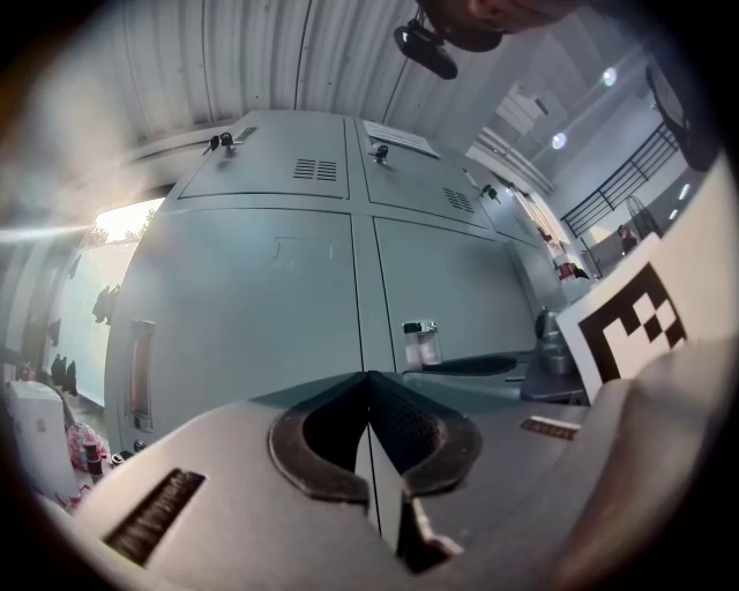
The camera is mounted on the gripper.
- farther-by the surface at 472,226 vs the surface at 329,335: 14.6 cm
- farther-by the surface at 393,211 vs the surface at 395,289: 5.6 cm
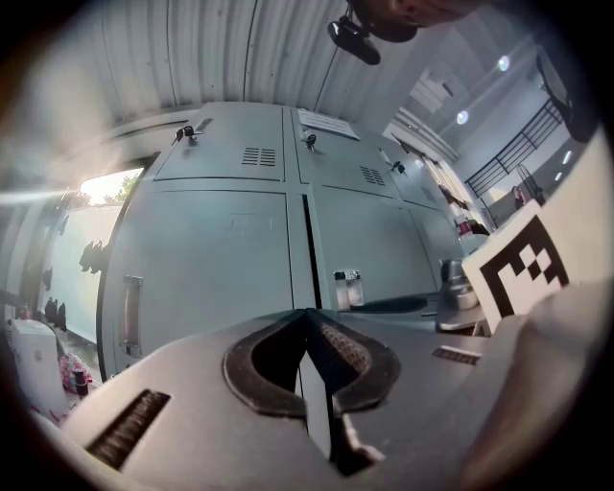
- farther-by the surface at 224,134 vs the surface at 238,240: 9.2 cm
